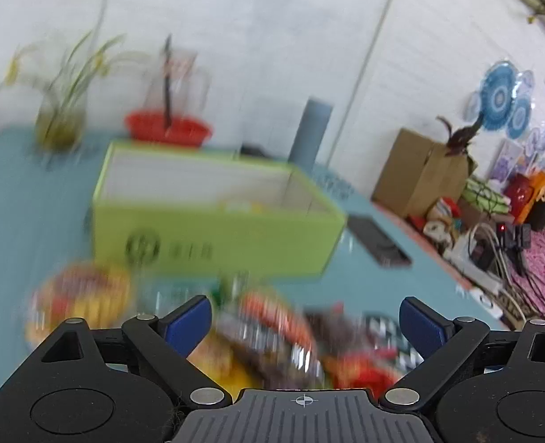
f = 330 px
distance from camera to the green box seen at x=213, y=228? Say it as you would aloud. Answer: thirty-three centimetres
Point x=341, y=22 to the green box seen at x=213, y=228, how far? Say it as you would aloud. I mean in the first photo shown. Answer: sixty-eight centimetres
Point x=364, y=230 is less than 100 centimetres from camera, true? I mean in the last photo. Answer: yes
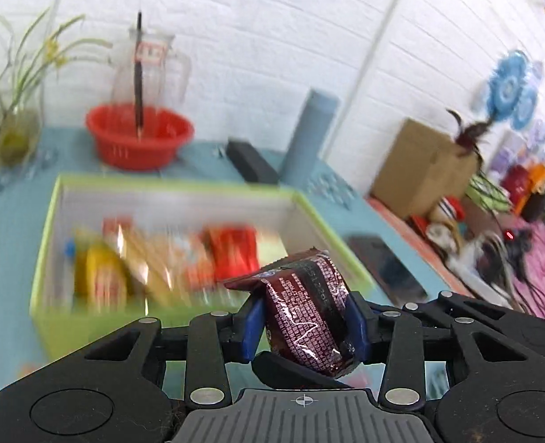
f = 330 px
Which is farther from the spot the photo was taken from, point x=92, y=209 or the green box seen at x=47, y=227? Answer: point x=92, y=209
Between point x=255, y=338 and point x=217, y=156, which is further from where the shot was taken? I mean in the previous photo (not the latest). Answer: point x=217, y=156
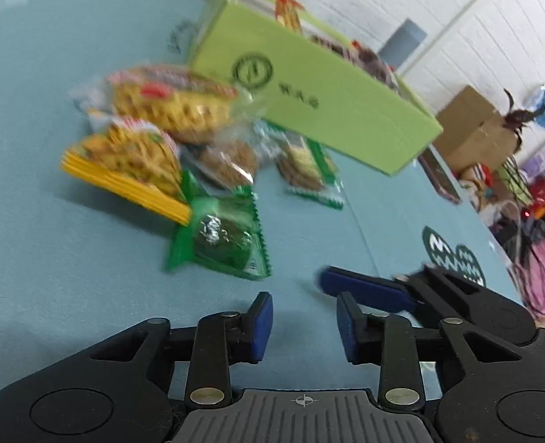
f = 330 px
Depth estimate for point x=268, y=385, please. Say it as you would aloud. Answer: fifteen centimetres
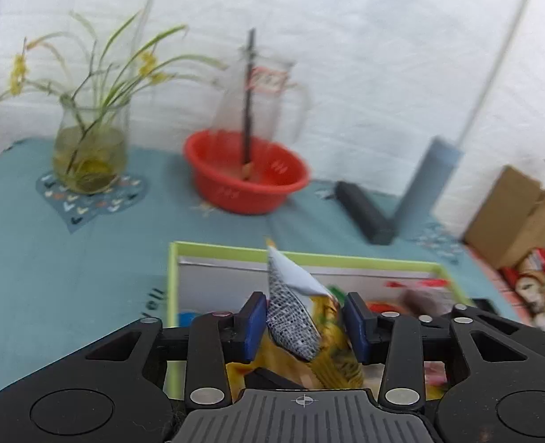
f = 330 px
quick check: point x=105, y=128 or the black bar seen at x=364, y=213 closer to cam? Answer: point x=105, y=128
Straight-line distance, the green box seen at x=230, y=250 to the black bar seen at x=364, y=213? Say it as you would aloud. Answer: thirty-two centimetres
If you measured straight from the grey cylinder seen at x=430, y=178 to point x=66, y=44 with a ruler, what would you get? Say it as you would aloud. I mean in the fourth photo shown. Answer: sixty-three centimetres
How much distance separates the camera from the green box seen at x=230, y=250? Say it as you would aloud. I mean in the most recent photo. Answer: twenty-six centimetres
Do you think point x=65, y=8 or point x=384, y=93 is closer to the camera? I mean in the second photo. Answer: point x=65, y=8
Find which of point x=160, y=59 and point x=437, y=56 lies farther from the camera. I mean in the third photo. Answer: point x=437, y=56
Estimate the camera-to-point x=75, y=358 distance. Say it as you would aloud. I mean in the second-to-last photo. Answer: seven centimetres
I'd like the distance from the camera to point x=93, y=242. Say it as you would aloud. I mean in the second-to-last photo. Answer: fifteen centimetres
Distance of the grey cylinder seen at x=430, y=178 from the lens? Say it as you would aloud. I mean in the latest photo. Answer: forty-nine centimetres
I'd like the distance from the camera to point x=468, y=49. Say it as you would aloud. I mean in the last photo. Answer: fifty-one centimetres
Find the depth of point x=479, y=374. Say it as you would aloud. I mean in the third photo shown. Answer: six centimetres
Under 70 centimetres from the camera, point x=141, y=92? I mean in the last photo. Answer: yes
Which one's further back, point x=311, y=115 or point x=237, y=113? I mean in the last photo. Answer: point x=311, y=115
